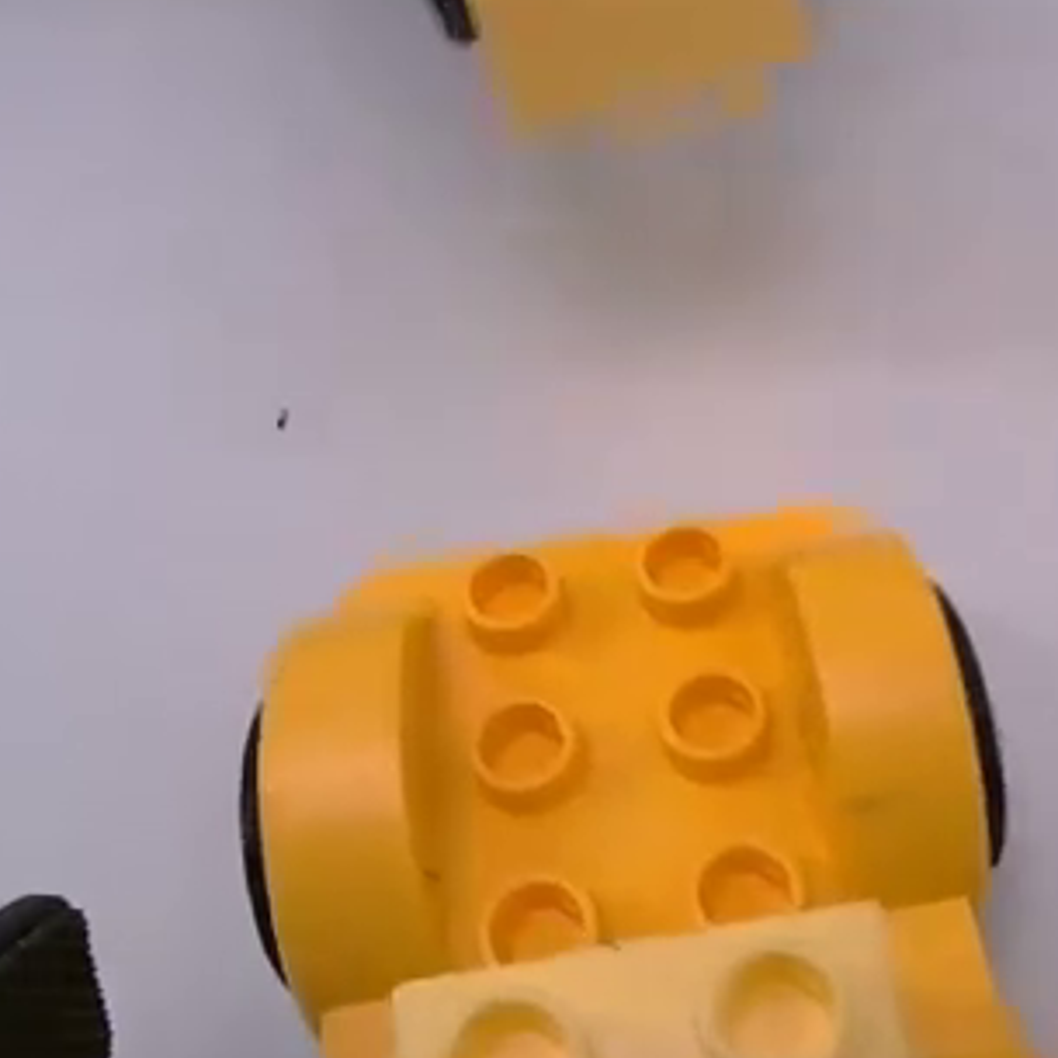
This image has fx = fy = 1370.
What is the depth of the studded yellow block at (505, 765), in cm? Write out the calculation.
Actual size ≈ 5.5 cm
Edge pixels: (259, 813), (961, 678)
Size in the image = √((961 − 259)² + (813 − 678)²) = 715 px
Distance from the camera = focal length × actual size ÷ size in the image = 1370 × 5.5 ÷ 715 = 10.5 cm
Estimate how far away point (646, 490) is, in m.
0.161
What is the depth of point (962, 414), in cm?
16.7
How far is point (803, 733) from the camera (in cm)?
11.4
